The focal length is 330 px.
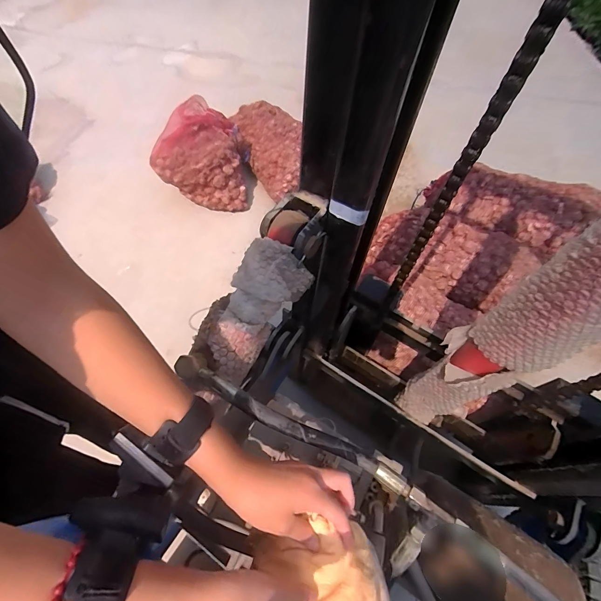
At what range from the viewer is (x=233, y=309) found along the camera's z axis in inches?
16.54

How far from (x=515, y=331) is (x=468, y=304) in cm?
85.2

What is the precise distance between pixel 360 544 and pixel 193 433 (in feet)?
0.676

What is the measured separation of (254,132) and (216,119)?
226 mm

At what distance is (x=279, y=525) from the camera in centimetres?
29.3

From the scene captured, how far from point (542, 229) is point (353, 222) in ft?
3.871

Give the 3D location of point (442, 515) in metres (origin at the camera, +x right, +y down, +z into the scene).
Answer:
(0.160, 0.243, 0.372)

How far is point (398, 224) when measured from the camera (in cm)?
130.5

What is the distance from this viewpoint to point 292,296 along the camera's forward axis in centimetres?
45.8

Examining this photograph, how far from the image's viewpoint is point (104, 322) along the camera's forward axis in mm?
250

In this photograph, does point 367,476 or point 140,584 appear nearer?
point 140,584

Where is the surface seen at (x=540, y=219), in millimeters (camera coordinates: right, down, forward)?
(900, -303, 1234)

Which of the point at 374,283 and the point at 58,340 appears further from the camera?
the point at 374,283

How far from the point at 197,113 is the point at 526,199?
146.0cm

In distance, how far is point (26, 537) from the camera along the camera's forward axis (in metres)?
0.215

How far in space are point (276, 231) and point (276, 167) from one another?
1.298m

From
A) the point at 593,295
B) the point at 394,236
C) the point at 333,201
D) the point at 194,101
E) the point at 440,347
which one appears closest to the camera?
the point at 593,295

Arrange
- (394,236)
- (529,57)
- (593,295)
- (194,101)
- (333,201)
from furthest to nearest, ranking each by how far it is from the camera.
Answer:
(194,101) → (394,236) → (333,201) → (593,295) → (529,57)

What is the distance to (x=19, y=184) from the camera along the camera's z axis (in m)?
0.200

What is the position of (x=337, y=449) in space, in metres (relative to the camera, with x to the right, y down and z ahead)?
(0.044, 0.179, 0.395)

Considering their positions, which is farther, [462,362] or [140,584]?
[462,362]

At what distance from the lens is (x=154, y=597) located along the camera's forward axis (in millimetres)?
215

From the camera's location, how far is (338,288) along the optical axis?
56.8cm
